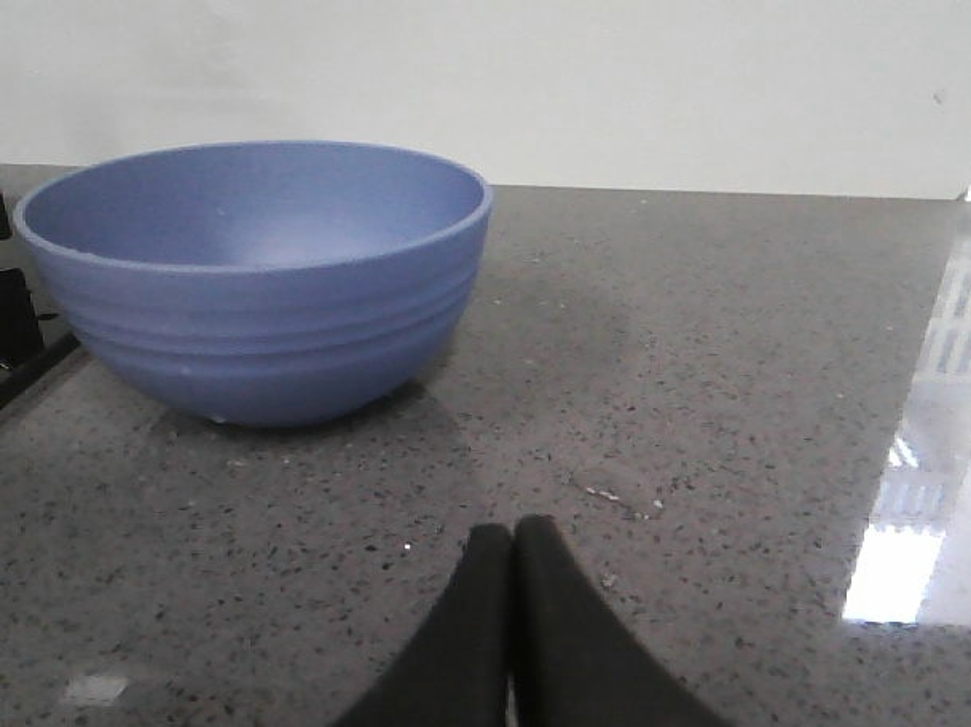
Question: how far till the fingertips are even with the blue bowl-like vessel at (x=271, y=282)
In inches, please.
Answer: Approx. 3.8 inches.

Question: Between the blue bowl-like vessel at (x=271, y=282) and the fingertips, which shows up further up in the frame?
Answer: The blue bowl-like vessel at (x=271, y=282).

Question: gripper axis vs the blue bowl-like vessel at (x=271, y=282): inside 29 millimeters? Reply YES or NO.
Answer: NO.

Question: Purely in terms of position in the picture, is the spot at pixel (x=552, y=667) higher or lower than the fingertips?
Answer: Lower.

